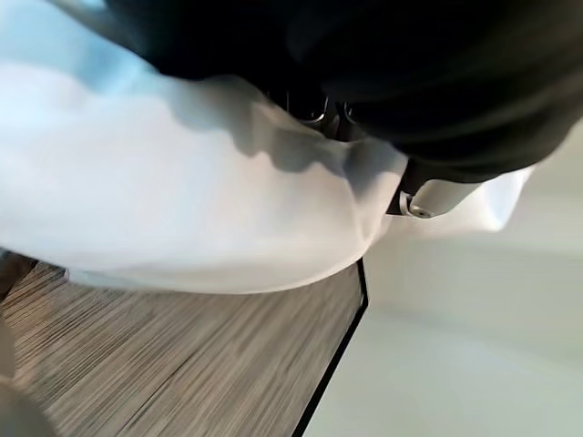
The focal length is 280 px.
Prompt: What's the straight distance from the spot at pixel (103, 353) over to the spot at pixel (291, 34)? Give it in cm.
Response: Taking depth into account, the spot at pixel (103, 353) and the spot at pixel (291, 34) are 70.5 cm apart.

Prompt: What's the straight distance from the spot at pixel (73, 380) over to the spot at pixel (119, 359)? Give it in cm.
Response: Taking depth into account, the spot at pixel (73, 380) and the spot at pixel (119, 359) are 8.2 cm apart.

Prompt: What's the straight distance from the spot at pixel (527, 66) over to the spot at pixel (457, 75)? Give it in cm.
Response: Taking depth into account, the spot at pixel (527, 66) and the spot at pixel (457, 75) are 2.7 cm apart.

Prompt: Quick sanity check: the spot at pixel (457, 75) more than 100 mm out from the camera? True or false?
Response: False

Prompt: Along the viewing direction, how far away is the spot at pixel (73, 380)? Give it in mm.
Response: Seen from the camera, the spot at pixel (73, 380) lies at a depth of 537 mm.

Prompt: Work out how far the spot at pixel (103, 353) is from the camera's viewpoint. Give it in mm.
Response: The spot at pixel (103, 353) sits 579 mm from the camera.

